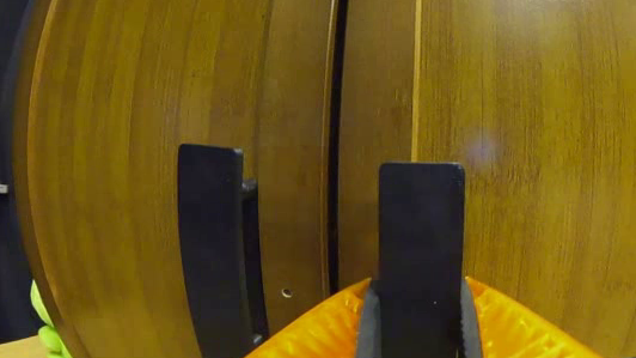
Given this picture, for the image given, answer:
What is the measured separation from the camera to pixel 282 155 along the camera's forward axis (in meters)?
0.18

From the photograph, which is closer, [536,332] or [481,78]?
[536,332]

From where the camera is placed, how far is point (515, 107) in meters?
0.14

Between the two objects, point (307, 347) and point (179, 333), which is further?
point (179, 333)

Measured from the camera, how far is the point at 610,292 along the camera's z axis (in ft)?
0.46

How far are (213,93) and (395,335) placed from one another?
15.0 centimetres

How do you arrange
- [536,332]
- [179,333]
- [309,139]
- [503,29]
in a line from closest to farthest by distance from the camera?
[536,332], [503,29], [309,139], [179,333]

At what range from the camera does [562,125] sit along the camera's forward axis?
0.14 m

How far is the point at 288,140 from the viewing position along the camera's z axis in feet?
0.59

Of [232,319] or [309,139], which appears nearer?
[232,319]

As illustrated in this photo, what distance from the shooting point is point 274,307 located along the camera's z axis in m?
0.20

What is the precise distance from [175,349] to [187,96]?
0.18 m

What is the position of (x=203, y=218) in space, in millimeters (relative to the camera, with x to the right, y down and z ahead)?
(-45, 19, 147)

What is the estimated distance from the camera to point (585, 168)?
13.6 cm

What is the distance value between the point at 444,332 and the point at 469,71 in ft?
0.39

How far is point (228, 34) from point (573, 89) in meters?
0.17

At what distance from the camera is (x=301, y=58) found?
0.566 feet

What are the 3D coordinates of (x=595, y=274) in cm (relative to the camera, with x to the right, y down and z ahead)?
(12.3, 5.9, 14.0)

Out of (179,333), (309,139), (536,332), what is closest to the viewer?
(536,332)

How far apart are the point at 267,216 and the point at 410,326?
0.09m

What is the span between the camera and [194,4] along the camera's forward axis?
0.19 meters

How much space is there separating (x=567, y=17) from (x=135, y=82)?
23.3cm

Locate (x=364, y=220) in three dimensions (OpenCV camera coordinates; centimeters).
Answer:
(2.0, 2.1, 16.9)
